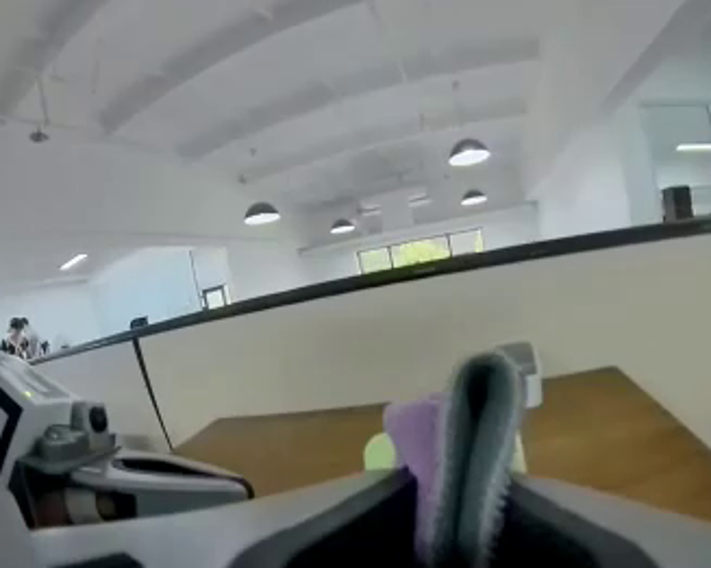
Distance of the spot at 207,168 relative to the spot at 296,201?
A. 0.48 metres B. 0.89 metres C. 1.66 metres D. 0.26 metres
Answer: C
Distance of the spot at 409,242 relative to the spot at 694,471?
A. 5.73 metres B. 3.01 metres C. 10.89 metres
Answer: A
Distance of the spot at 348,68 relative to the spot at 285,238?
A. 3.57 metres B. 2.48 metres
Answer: A
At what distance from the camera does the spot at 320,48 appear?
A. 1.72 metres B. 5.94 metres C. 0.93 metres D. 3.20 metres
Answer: D
